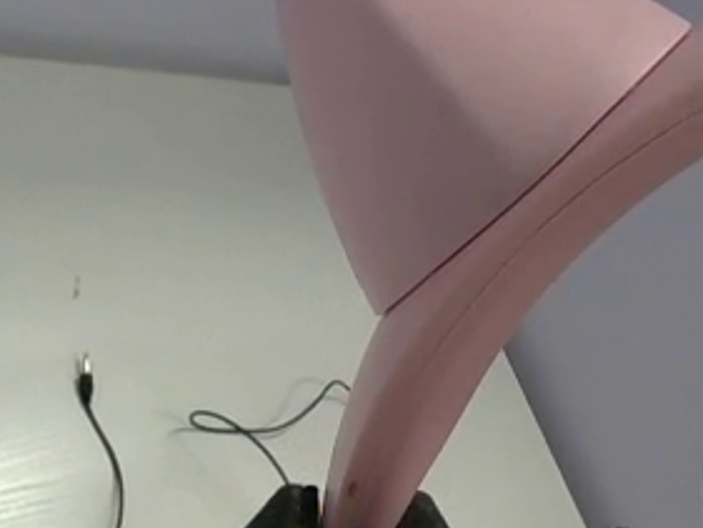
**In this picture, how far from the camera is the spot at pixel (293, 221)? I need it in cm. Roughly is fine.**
87 centimetres.

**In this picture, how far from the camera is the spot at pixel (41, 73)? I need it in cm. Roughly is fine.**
75 centimetres.

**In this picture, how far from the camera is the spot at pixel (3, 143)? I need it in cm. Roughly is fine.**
70 centimetres.

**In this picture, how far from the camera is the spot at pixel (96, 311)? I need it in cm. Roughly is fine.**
68 centimetres.

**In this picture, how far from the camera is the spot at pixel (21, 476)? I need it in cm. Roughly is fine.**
58 centimetres.

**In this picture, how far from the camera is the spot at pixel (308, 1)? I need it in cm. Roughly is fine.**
12 centimetres.

